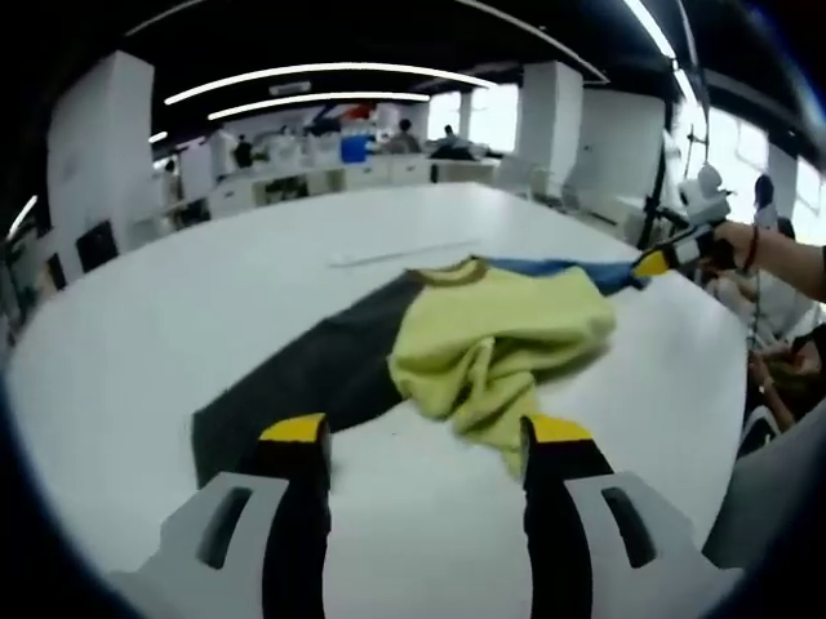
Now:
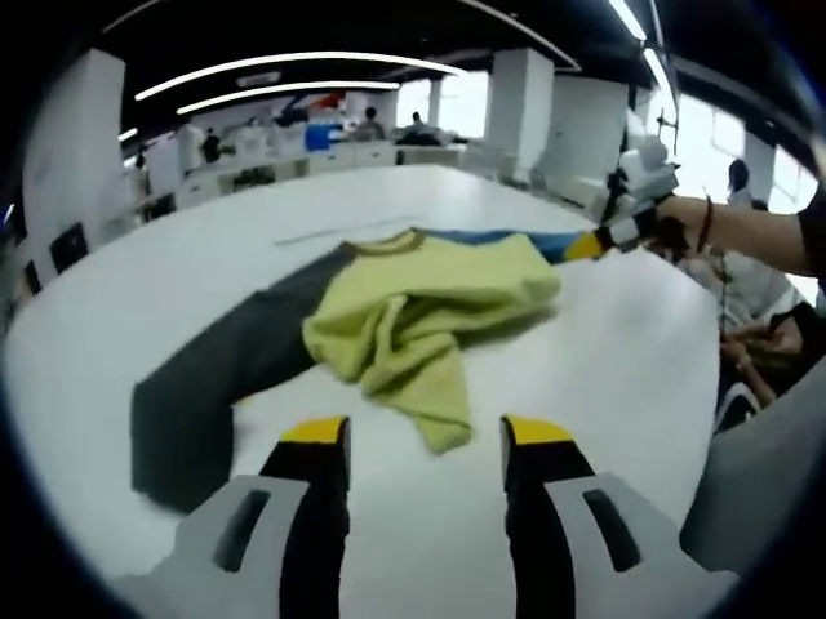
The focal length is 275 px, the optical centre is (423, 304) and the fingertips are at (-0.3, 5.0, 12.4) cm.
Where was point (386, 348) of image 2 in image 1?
[481, 389]
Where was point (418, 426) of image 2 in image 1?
[504, 458]
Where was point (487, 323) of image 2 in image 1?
[560, 361]
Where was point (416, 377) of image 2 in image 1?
[503, 414]
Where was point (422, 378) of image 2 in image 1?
[508, 415]
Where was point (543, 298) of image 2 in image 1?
[605, 335]
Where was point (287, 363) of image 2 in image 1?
[373, 398]
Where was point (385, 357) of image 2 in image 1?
[479, 398]
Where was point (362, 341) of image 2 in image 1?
[454, 380]
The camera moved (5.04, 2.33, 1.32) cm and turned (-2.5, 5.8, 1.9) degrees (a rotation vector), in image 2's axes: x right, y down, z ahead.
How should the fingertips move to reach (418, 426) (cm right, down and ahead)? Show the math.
In image 1: (504, 458)
Lens distortion: too large to triangulate
Depth ≈ 16.8 cm
Right of the camera ≈ -0.3 cm
Down from the camera ≈ 8.0 cm
From the fingertips = (right, down, depth) - fingertips = (-0.3, 8.0, 16.8) - (-0.3, 5.0, 12.4) = (0.0, 3.0, 4.4) cm
Between the fingers? no
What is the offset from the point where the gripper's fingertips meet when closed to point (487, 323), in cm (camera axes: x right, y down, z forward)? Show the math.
In image 1: (560, 361)
Lens distortion: too large to triangulate
Depth ≈ 22.9 cm
Right of the camera = (x - centre x) × depth / focal length = (487 - 423) × 22.9 / 275 = 5.3 cm
Down from the camera = (y - centre y) × depth / focal length = (323 - 304) × 22.9 / 275 = 1.6 cm
From the fingertips = (right, down, depth) - fingertips = (5.3, 1.6, 22.9) - (-0.3, 5.0, 12.4) = (5.6, -3.4, 10.5) cm
Between the fingers? no
